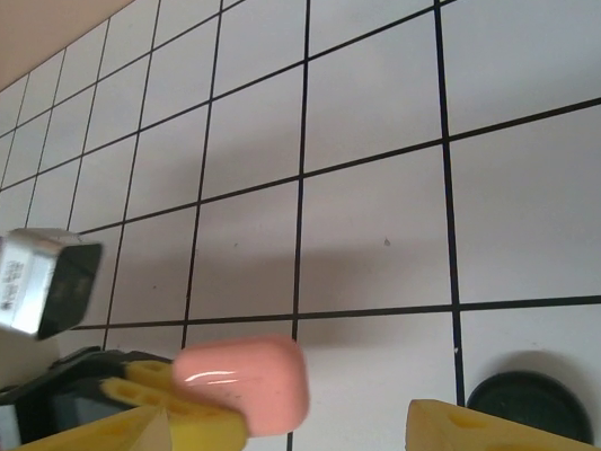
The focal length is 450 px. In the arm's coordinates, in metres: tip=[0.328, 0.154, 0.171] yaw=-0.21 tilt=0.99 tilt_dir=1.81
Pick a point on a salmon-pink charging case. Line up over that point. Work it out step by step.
Salmon-pink charging case: at (252, 376)
Where the gripper would land: (469, 434)
Gap right in the picture ≈ -0.059 m
Gap up in the picture ≈ 0.024 m
Picture right, in the arm's axes = (cos(yaw), sin(yaw)) = (cos(-0.21), sin(-0.21)) = (0.978, -0.208)
Picture up, in the arm's axes = (-sin(yaw), cos(yaw)) = (0.208, 0.978)
Move = gap right * picture right + gap up * picture up = -0.059 * (0.978, -0.208) + 0.024 * (0.208, 0.978) = (-0.053, 0.036) m
New position = tip + move = (0.328, 0.154) + (-0.053, 0.036) = (0.275, 0.190) m
Distance to move = sqrt((-0.053)^2 + 0.036^2) = 0.064 m
Already lined up (within 0.02 m)? 0.064 >= 0.02, so no
